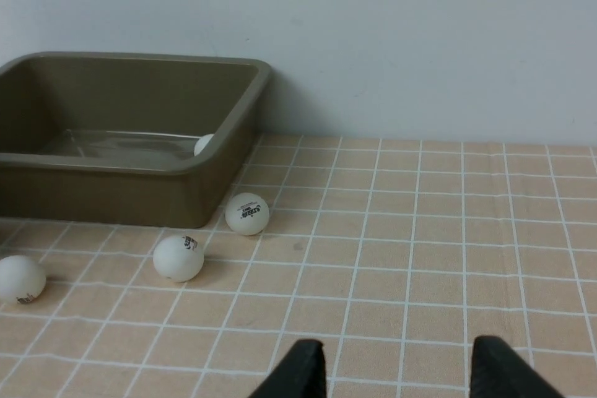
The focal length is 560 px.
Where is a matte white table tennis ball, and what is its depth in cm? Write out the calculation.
Position in the image: (248, 208)
Opposite edges: (225, 214), (269, 214)
Size in pixels = 269 − 225 = 44 px
True size ≈ 3.9 cm
Distance from the camera = focal length × true size / size in pixels = 560 × 3.9 / 44 = 49.6 cm
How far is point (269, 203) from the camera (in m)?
0.572
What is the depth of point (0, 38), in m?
0.649
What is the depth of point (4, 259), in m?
0.467
